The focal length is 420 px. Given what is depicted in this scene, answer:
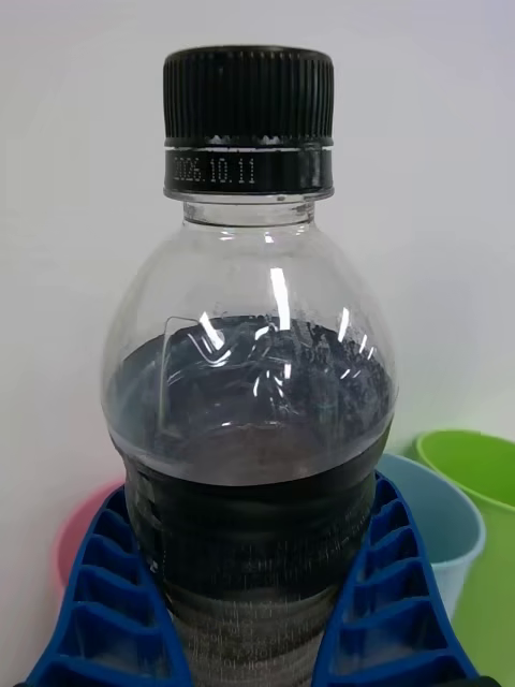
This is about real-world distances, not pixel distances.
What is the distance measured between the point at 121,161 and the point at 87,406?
18.4cm

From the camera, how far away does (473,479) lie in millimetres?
490

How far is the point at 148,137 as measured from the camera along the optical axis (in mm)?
297

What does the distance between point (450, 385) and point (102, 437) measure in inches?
14.54

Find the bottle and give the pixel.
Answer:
[250,396]

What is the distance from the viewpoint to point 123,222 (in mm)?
305

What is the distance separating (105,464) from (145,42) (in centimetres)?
31.4

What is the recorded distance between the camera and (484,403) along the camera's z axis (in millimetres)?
505

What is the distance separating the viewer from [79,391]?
323 mm

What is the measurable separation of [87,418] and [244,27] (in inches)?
12.38

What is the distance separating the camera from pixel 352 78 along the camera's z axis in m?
0.340

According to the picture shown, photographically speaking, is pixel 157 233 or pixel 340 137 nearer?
pixel 157 233

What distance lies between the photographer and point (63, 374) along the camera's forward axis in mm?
316

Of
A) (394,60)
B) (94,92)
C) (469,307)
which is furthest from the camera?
(469,307)

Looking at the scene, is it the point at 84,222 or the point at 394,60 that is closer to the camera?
the point at 84,222

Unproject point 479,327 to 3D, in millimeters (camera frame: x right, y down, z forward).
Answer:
(246, -20, 463)

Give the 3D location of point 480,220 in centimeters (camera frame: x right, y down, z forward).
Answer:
(22.5, -12.6, 42.1)

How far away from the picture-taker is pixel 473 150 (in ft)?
1.306
